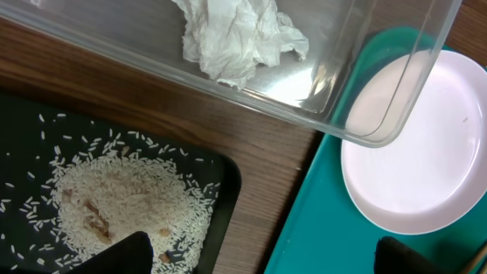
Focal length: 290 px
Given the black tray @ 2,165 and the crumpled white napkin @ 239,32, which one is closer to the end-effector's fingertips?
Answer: the crumpled white napkin
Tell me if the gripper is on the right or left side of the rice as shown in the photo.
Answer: right
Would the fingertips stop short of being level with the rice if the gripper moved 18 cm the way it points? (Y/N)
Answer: N
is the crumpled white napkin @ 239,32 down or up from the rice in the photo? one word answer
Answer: up
